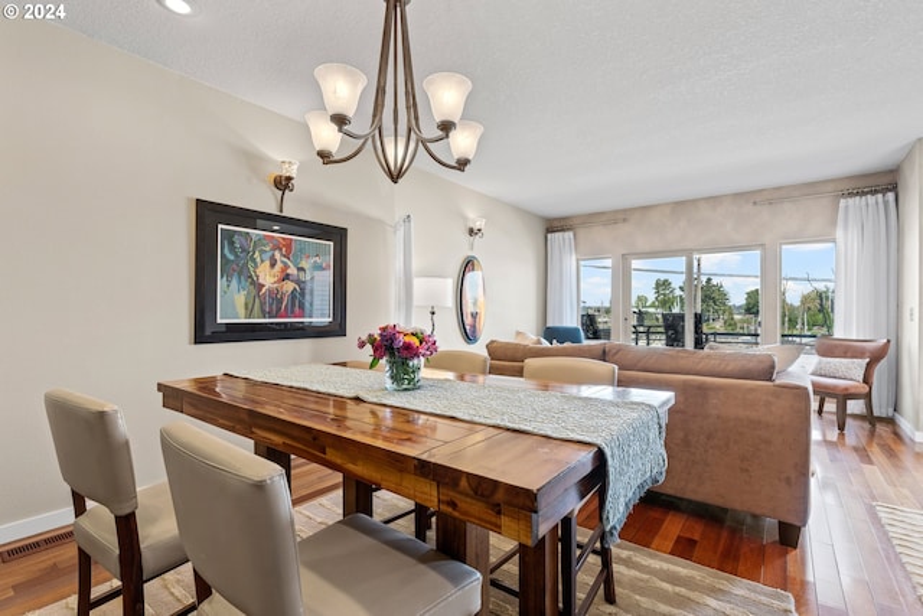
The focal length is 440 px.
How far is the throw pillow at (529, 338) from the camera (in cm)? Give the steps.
Edge pixels: (513, 335), (550, 345)
True size ≈ 38.2 cm
Size in the image = √((550 - 513)² + (345 - 335)²) = 38 px
Distance = focal length × true size / size in the image = 440 × 38.2 / 38 = 442.3 cm
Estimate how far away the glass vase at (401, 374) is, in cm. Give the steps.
Edge pixels: (385, 374), (421, 374)
True size ≈ 14.0 cm
Size in the image = 421 - 385 = 36 px
Distance = focal length × true size / size in the image = 440 × 14.0 / 36 = 171.1 cm
